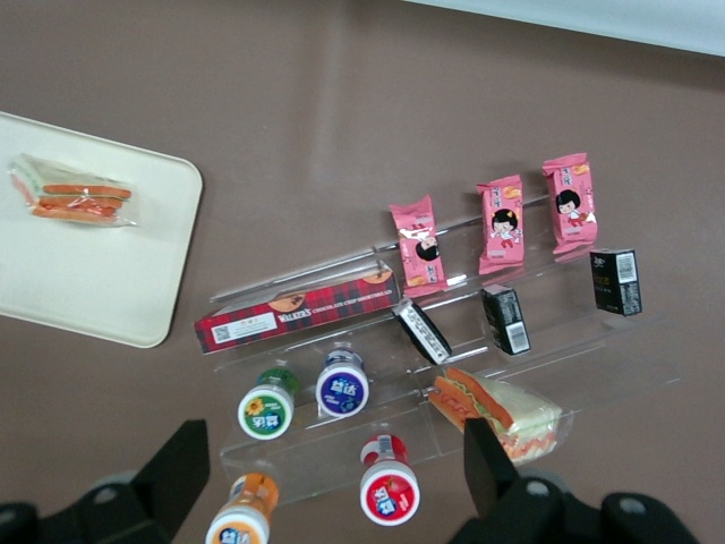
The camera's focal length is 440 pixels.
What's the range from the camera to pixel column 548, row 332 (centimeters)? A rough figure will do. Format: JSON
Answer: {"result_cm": 63}
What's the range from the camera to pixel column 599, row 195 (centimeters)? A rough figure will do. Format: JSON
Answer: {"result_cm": 62}
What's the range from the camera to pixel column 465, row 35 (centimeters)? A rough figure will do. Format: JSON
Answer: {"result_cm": 60}
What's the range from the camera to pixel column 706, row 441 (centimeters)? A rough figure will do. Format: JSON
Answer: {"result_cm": 64}
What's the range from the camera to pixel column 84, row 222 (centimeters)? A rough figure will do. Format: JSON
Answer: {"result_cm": 55}
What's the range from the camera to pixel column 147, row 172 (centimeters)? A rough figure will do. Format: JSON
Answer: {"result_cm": 59}
